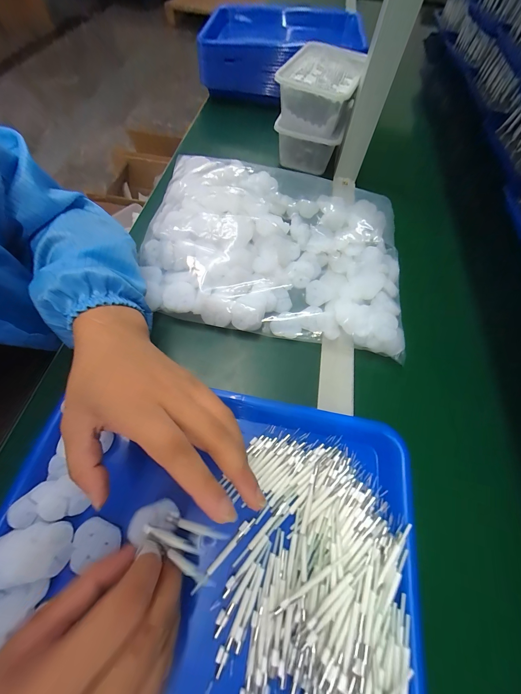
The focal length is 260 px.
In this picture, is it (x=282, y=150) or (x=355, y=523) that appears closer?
(x=355, y=523)

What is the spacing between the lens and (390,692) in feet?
0.559

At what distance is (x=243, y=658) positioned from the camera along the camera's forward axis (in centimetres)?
19.5

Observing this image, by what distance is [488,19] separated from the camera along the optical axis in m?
0.835

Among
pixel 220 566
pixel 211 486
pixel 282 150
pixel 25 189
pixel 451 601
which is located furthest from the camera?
pixel 451 601

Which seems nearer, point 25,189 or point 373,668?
point 373,668

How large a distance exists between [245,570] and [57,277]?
0.288m

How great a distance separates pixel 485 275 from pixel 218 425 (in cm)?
81.8

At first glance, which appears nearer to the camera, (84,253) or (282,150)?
(84,253)

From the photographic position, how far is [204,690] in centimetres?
18.7

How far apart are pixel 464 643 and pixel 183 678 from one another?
67.6cm

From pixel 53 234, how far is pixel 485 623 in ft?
3.244

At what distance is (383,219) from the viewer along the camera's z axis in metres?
0.423

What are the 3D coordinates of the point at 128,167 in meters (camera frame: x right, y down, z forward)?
(-0.414, -0.561, 0.817)

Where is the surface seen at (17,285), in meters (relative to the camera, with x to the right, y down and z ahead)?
(-0.238, -0.060, 0.256)

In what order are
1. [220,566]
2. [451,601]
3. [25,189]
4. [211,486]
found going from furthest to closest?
[451,601]
[25,189]
[220,566]
[211,486]

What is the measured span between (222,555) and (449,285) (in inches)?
34.28

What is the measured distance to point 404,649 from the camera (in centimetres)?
18.2

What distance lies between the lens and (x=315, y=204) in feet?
1.390

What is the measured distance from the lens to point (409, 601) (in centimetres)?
19.7

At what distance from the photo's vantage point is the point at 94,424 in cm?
18.8

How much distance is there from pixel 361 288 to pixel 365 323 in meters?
0.061

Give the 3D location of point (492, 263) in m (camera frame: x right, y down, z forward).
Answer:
(0.575, -0.206, 0.648)
